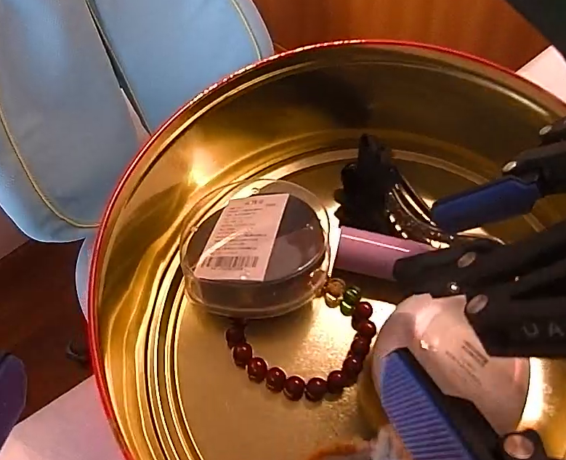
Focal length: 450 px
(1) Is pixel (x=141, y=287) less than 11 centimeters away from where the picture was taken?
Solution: no
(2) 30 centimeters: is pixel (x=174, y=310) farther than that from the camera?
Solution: no
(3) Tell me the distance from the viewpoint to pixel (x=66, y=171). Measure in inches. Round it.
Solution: 19 inches
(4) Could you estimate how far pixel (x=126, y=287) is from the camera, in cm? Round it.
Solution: 18 centimeters
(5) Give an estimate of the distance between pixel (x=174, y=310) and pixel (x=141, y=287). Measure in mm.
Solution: 27 millimeters
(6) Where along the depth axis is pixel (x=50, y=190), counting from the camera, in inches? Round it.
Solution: 18 inches
